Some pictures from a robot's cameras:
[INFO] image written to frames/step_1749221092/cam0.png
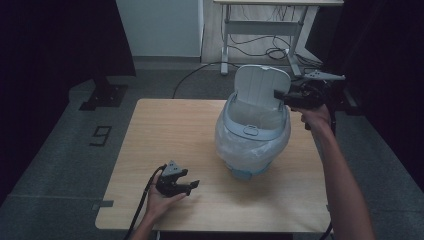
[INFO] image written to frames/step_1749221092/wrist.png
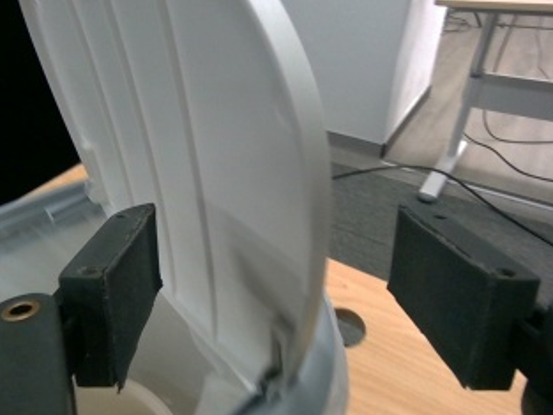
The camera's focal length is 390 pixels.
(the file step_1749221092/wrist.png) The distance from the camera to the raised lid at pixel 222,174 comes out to 4.4 inches.
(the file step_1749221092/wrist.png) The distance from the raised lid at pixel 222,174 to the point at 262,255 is 1.0 inches.
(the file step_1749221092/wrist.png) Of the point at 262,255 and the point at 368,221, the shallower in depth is the point at 262,255.
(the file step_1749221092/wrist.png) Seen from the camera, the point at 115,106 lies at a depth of 5.9 inches.
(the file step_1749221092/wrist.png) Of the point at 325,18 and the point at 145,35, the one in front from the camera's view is the point at 145,35.
